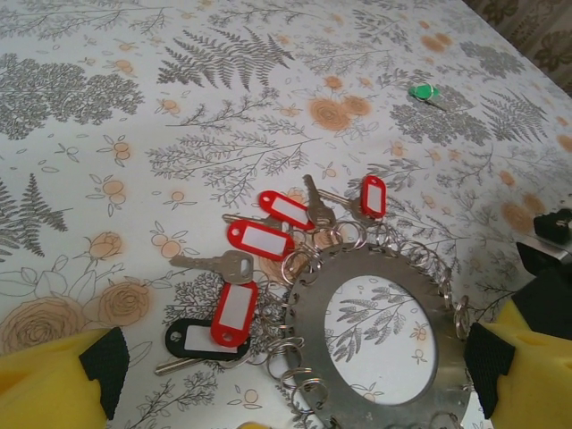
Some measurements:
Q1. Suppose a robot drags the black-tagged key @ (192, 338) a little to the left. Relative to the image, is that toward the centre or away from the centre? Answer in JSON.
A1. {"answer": "away from the centre"}

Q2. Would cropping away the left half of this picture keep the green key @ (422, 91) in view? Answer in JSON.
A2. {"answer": "yes"}

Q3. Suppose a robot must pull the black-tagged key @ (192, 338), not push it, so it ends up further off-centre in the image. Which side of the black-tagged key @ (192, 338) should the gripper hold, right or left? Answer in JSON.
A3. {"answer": "left"}

